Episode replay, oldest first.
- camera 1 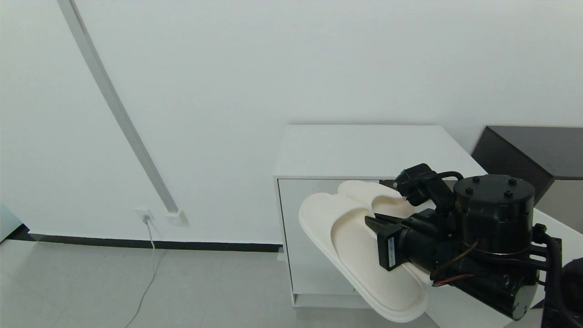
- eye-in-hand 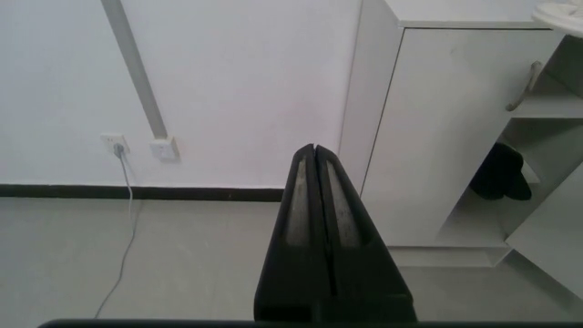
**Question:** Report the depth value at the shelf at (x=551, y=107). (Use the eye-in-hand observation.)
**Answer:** 65.2 cm.

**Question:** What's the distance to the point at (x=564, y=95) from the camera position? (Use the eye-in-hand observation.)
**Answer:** 70.1 cm.

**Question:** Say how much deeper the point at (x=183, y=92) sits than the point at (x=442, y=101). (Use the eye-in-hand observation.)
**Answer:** 30.9 cm.

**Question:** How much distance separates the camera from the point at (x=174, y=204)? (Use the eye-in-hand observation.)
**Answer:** 113.3 cm.

